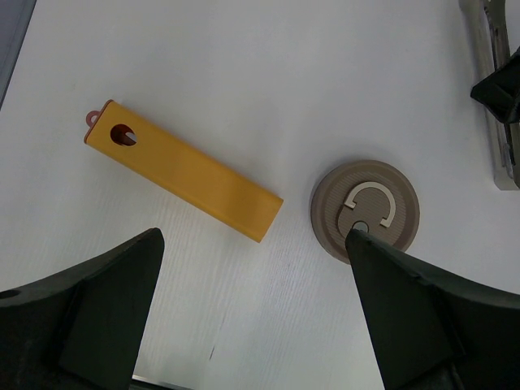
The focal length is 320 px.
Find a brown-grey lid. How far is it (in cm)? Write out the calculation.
Position in the image: (367, 194)
Endpoints: (311, 221), (416, 197)
Size in the image = √((416 − 311)² + (221 − 197)²) = 108 px
Actual size ≈ 11.8 cm
Distance = focal length × actual size / size in the image = 320 × 11.8 / 108 = 35.0 cm
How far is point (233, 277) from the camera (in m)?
0.336
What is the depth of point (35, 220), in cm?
32.1
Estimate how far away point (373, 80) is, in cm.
35.5
